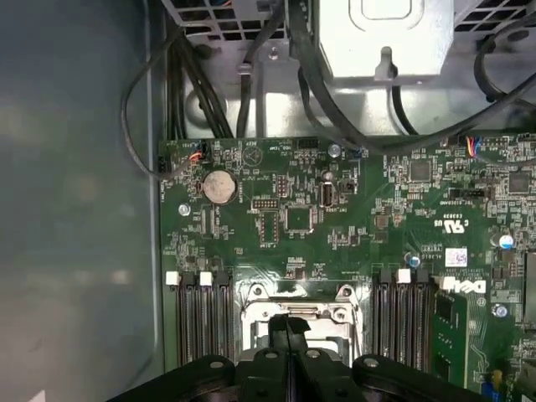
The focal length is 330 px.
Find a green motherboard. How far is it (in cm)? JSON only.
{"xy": [403, 255], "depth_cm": 20.4}
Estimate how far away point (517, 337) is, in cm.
20.2
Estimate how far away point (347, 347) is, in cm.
20.5
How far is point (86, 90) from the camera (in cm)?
14.0
